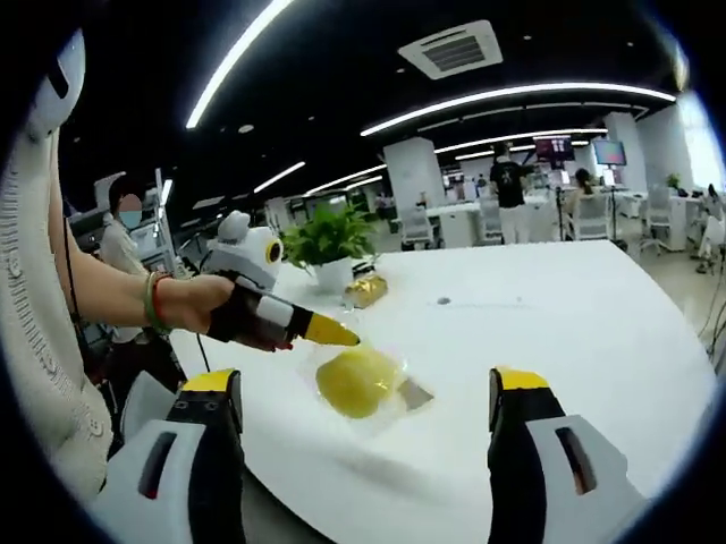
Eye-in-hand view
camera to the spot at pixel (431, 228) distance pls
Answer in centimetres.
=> 340.0cm
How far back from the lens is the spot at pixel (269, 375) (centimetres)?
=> 47.9cm
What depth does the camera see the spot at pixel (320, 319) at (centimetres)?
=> 21.8cm
